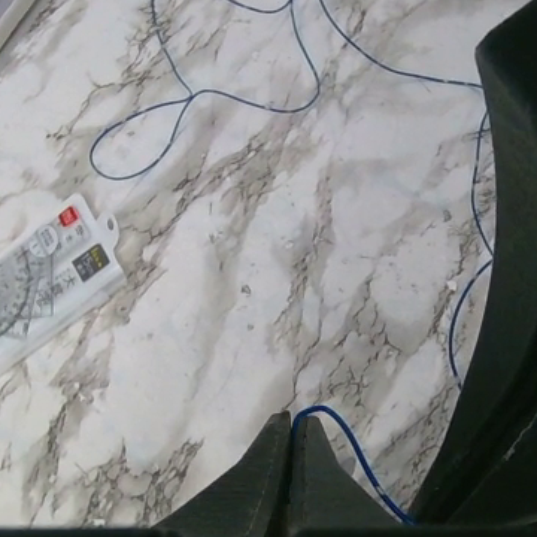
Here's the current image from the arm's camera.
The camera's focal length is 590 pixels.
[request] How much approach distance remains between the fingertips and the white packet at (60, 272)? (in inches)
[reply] 9.1in
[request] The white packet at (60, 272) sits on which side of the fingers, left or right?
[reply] Left
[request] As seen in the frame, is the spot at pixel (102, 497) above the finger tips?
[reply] No
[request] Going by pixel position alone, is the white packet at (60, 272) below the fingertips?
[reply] No
